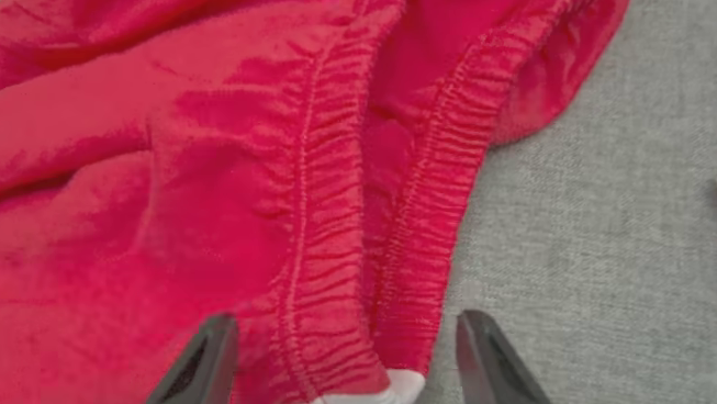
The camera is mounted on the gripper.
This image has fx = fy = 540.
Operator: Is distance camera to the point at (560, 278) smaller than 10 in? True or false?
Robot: true
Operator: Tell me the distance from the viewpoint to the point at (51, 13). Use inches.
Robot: I'd estimate 6.9 in.
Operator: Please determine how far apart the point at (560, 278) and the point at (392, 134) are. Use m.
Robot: Roughly 0.058 m.
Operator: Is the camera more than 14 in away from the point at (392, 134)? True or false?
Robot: false
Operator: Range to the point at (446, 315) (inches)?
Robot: Close to 5.4 in.
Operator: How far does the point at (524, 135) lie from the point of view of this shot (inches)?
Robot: The point at (524, 135) sits about 6.2 in away.
